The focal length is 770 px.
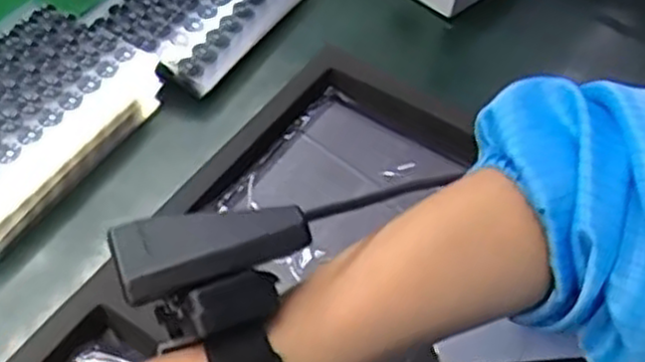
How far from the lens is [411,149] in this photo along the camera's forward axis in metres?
0.46

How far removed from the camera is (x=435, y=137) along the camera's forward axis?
1.523 ft

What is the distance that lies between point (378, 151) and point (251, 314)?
20.6 centimetres

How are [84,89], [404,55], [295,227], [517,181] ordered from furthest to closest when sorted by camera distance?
[404,55] > [84,89] > [517,181] > [295,227]

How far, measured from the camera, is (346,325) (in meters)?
0.29

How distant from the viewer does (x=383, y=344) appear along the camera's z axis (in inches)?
11.46

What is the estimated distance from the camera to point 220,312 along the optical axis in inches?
10.37

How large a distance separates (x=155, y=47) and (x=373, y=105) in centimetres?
14.6

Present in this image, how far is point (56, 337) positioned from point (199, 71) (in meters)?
0.19

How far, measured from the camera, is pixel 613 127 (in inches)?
11.98

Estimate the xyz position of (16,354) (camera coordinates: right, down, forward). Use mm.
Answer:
(-150, 85, 371)

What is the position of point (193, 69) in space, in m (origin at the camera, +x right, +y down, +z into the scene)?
(-0.082, -0.071, 0.484)

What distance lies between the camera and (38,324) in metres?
0.38

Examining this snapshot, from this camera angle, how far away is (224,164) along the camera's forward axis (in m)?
0.45

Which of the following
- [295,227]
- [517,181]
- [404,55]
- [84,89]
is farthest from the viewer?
[404,55]

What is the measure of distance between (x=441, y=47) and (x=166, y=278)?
0.35m

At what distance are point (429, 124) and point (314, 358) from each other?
216 mm

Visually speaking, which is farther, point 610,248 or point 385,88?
point 385,88

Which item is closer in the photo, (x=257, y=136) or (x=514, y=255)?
(x=514, y=255)

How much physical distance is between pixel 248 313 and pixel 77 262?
175 mm

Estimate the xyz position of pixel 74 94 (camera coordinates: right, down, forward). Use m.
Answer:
(-0.143, -0.050, 0.437)

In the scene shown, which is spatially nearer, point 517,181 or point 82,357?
point 517,181

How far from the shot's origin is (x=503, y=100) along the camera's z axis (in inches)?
12.98
